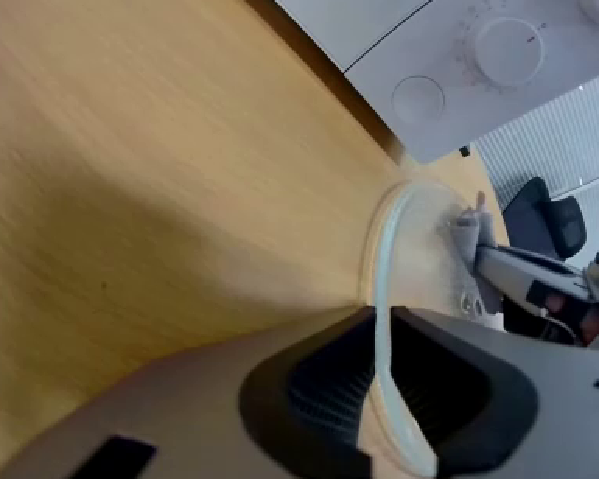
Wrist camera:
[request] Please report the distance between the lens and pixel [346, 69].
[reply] Maybe 13.0 cm.
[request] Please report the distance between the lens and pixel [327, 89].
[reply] Maybe 14.8 cm.
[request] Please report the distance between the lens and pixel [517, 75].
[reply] Maybe 6.8 cm.
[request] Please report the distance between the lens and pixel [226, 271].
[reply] Maybe 9.3 cm.
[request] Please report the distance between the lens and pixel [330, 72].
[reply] Maybe 15.6 cm.
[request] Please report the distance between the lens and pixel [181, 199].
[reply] Maybe 8.9 cm.
